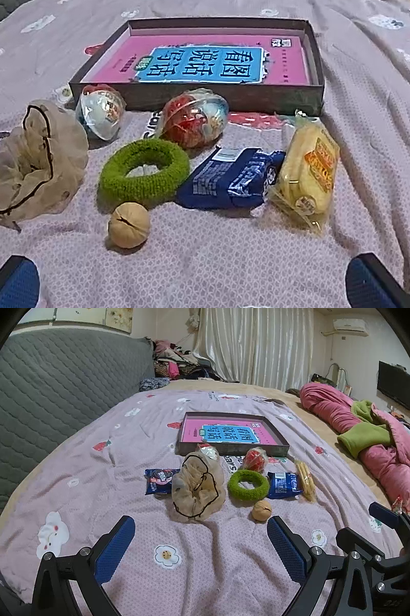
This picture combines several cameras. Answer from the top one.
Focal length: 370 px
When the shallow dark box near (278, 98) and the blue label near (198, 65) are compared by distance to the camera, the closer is the shallow dark box.
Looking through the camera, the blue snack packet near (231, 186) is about 0.264 m away.
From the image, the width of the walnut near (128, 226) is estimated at 0.029 m.
